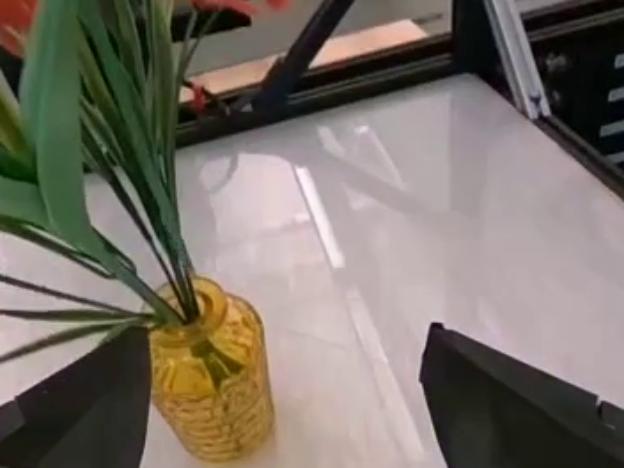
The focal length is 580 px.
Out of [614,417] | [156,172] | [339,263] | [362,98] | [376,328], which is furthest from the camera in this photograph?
[362,98]

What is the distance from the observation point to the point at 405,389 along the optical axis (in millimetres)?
350

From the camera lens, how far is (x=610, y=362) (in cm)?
35.1

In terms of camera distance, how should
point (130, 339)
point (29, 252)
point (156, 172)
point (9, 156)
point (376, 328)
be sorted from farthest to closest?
1. point (29, 252)
2. point (376, 328)
3. point (156, 172)
4. point (9, 156)
5. point (130, 339)

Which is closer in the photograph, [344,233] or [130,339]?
[130,339]

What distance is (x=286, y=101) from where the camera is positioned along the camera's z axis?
61.2 centimetres

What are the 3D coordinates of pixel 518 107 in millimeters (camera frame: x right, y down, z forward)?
(191, -118, 570)

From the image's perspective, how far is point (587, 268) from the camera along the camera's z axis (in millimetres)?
408

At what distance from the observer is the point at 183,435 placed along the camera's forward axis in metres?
0.31

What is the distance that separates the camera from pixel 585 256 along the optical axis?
41.7 cm

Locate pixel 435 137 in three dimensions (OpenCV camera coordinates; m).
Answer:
(0.111, -0.089, 0.553)

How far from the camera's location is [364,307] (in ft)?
1.32

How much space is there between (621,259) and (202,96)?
0.42 m

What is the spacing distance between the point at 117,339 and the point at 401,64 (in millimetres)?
619

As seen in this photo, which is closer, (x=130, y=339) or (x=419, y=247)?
(x=130, y=339)

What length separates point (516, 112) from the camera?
566 millimetres

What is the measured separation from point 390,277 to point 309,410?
12.2 centimetres

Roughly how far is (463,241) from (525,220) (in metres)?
0.05

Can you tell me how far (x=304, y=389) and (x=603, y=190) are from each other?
0.922ft

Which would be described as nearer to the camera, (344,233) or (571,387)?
(571,387)

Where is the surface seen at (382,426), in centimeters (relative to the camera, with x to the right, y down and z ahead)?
(3.9, 11.0, 33.3)

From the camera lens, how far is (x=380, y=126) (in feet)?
1.90

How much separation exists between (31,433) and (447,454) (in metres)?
0.07
